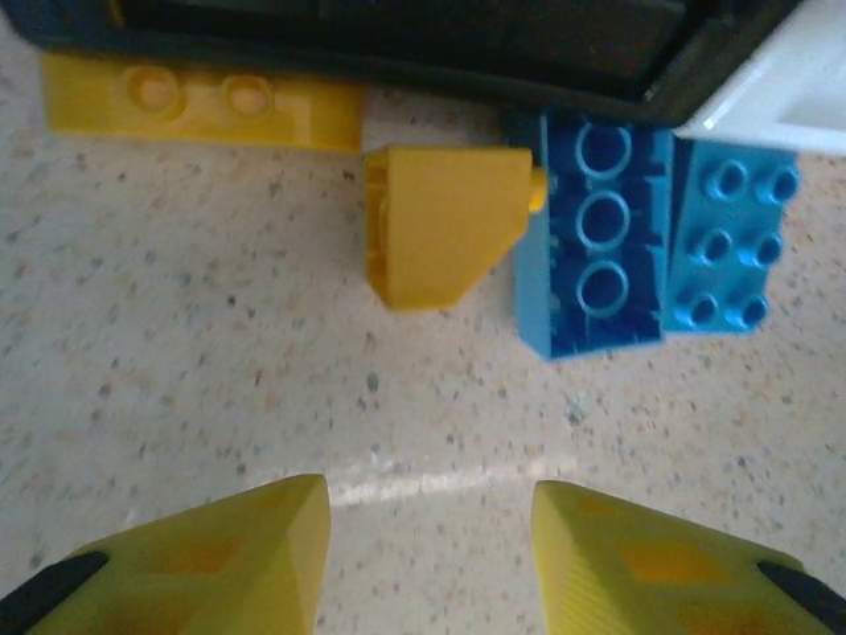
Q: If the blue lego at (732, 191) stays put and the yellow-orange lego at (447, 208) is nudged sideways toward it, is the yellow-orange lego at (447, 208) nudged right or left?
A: right
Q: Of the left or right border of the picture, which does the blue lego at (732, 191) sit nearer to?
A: right
